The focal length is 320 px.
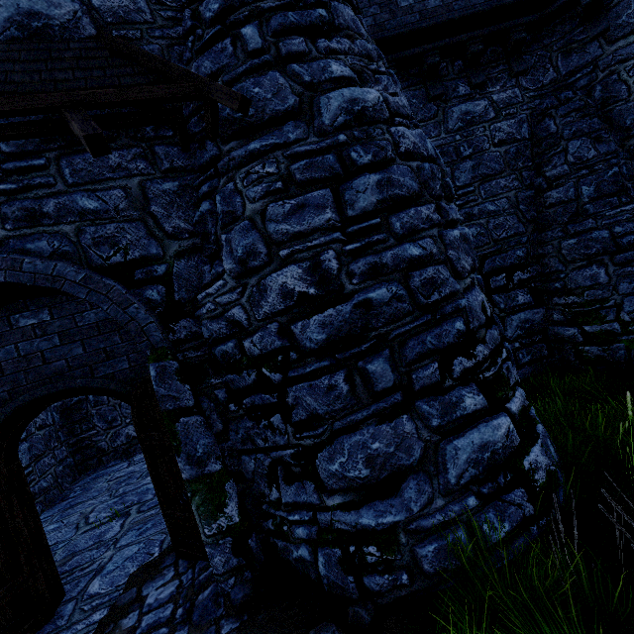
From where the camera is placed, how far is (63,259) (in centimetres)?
355

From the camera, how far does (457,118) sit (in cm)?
729

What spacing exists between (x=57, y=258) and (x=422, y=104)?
773cm

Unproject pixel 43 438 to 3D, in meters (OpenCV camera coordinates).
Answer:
(-7.52, 3.33, 8.70)

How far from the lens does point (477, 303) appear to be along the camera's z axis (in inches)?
155

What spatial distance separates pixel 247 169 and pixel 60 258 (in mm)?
2302

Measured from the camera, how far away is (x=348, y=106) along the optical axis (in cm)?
360

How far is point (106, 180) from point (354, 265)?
10.1 ft

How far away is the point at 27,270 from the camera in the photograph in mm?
3373

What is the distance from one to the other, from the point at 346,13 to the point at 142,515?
8.93 m

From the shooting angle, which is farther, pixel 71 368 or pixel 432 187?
pixel 71 368

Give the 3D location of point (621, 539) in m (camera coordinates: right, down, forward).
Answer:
(2.85, 2.08, 2.97)

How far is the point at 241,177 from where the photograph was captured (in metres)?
3.61

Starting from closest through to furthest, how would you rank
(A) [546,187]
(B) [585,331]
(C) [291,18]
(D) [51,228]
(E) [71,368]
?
(D) [51,228] → (C) [291,18] → (E) [71,368] → (B) [585,331] → (A) [546,187]

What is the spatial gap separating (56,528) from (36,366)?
4.92 meters

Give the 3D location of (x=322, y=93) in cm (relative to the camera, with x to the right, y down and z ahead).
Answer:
(6, -259, 368)

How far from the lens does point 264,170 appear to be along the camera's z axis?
3.47 m

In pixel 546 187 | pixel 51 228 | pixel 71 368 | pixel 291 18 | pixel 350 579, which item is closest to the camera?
pixel 350 579

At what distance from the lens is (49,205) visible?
139 inches

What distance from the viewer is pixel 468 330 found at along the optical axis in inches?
150

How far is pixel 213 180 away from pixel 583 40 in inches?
347

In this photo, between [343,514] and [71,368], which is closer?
[343,514]
